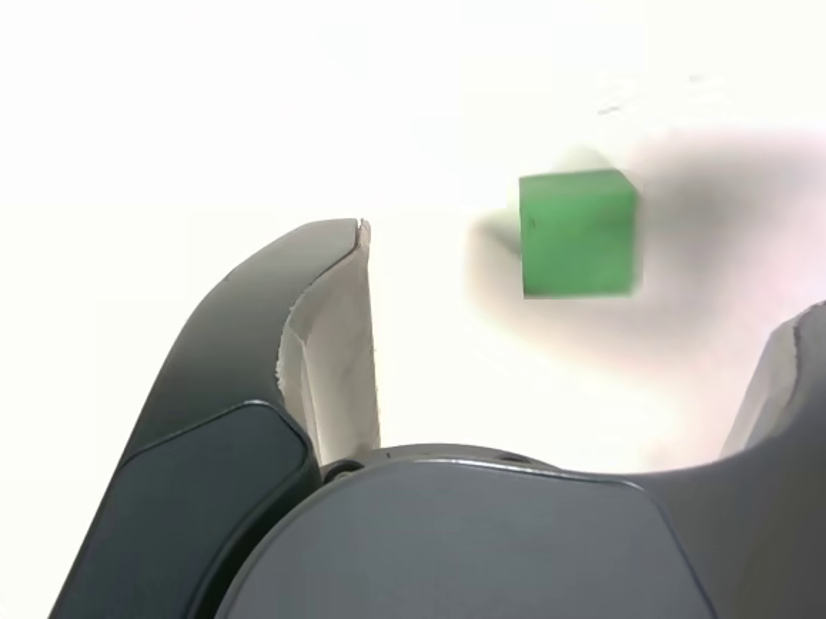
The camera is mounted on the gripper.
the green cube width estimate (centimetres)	4.2
